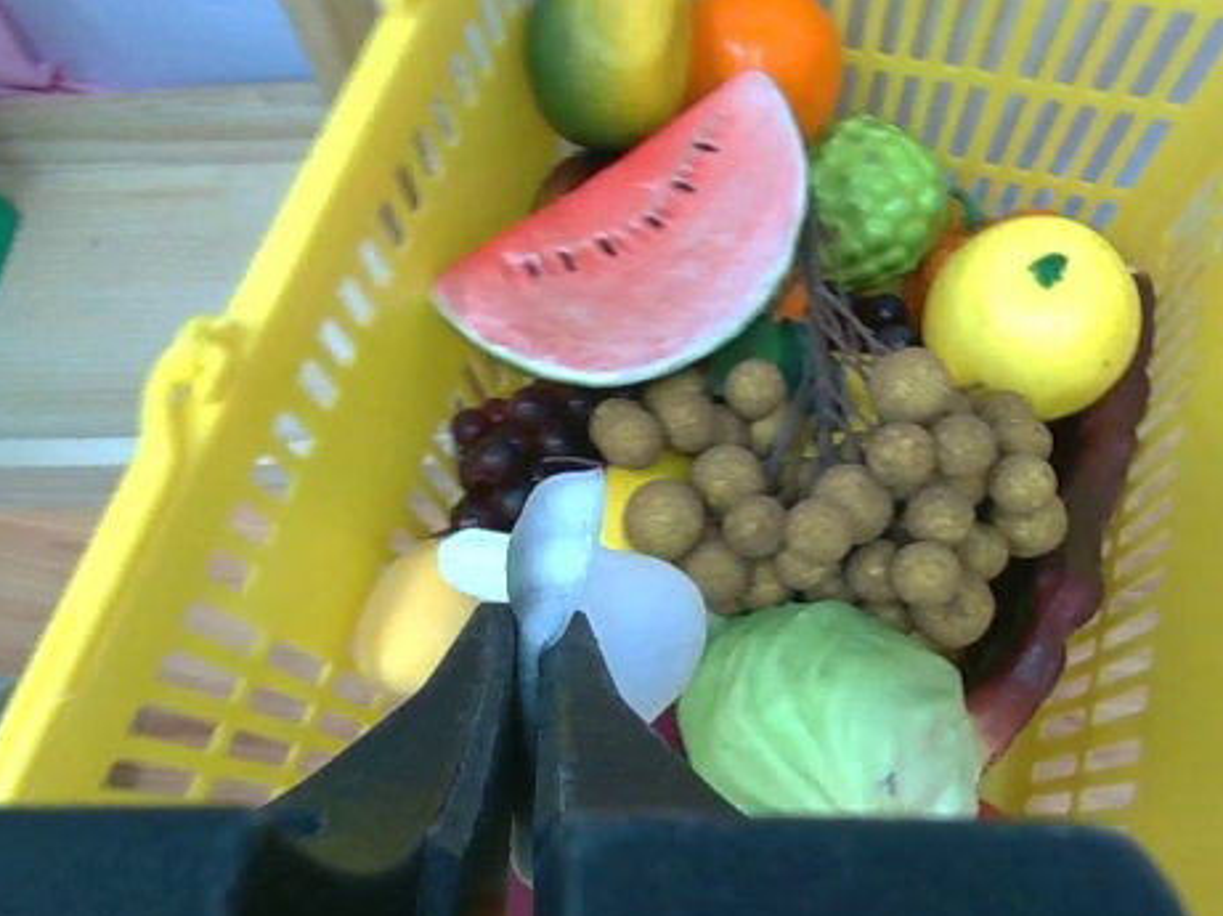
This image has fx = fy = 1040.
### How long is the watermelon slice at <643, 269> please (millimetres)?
134 millimetres.

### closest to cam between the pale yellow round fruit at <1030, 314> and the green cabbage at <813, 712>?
The green cabbage.

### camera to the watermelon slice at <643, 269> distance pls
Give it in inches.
14.7 inches.

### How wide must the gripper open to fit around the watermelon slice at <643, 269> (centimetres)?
7.7 centimetres.

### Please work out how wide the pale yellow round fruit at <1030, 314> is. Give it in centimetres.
7.8 centimetres.

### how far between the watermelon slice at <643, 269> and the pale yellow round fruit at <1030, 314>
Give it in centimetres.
14.6 centimetres.

